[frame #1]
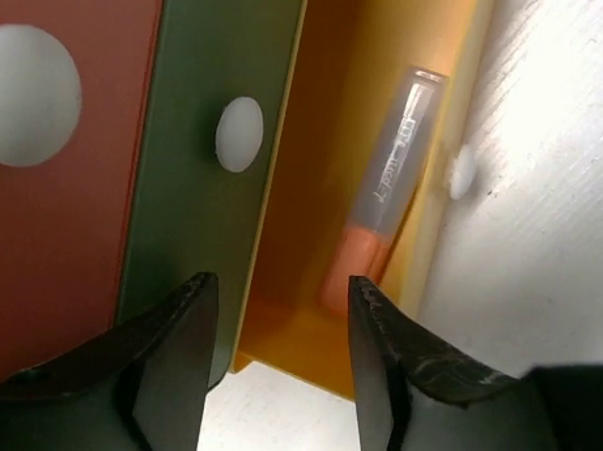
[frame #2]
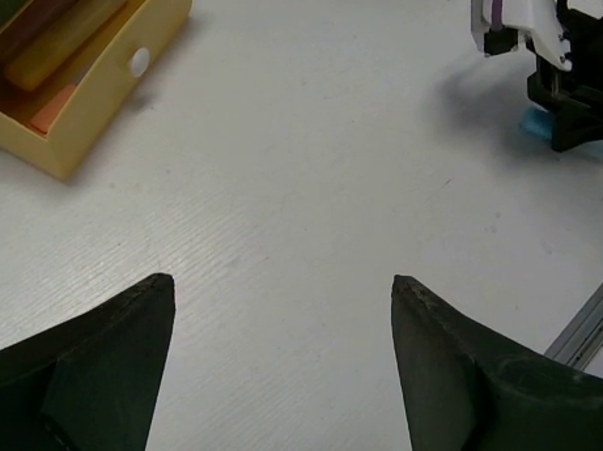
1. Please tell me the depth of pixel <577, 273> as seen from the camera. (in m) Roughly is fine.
0.45m
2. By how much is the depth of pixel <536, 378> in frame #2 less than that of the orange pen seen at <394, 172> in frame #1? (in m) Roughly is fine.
0.15m
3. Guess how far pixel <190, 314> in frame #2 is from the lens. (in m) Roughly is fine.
0.35m
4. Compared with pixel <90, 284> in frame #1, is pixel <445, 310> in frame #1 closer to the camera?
Nope
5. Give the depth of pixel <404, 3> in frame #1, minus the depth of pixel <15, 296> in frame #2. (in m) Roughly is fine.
-0.09m
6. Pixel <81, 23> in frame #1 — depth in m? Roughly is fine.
0.09m
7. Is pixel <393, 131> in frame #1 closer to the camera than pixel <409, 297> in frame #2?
Nope
